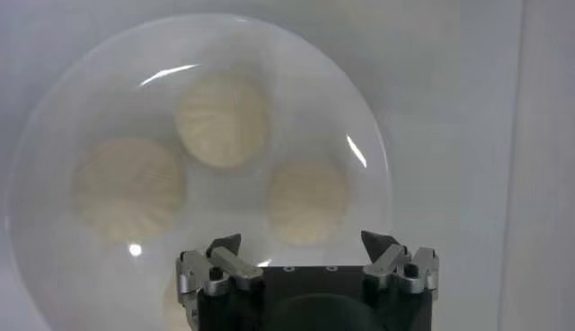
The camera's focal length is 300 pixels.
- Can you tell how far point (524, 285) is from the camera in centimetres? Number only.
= 37.8
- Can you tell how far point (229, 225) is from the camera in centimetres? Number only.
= 27.0
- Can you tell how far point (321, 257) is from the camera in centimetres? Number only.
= 29.7
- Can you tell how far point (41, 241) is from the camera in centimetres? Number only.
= 21.5
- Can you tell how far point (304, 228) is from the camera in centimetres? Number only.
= 29.1
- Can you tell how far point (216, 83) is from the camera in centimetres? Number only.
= 25.4
